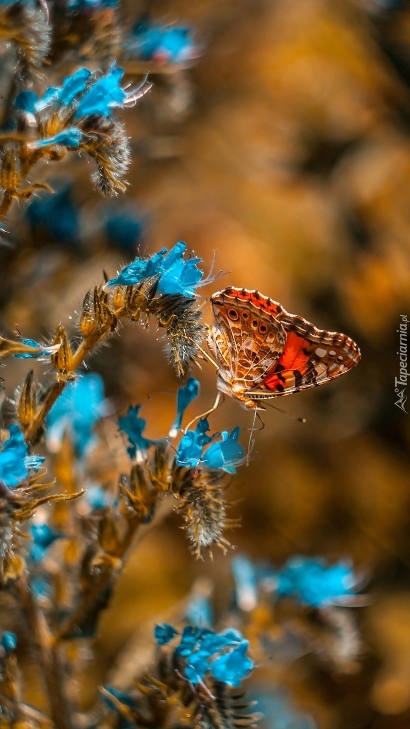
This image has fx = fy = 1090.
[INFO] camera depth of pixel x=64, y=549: 252 mm.
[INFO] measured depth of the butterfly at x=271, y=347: 237 mm.
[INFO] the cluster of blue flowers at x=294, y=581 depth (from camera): 265 mm.
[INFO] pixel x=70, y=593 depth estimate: 252 mm.
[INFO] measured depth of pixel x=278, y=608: 267 mm.
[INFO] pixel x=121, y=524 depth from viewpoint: 235 mm.
